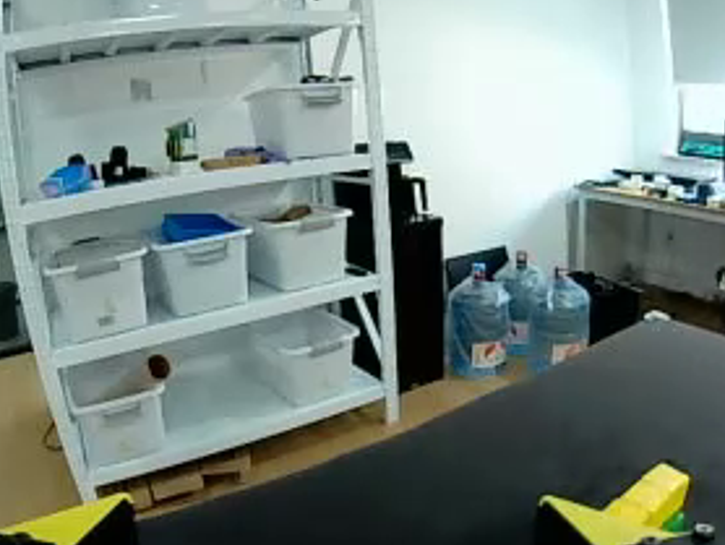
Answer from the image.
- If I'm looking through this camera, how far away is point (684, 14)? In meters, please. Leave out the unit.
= 2.742
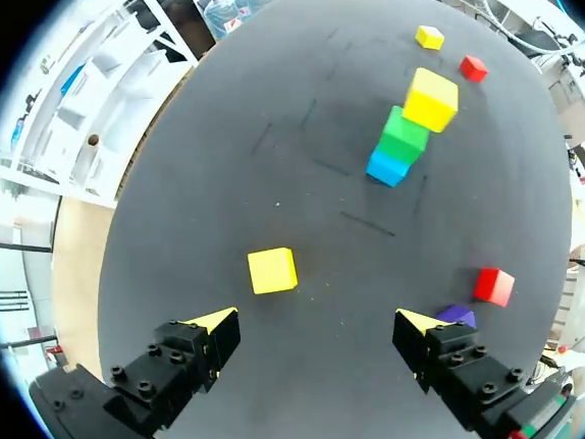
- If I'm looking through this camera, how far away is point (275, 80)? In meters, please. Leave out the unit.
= 0.219
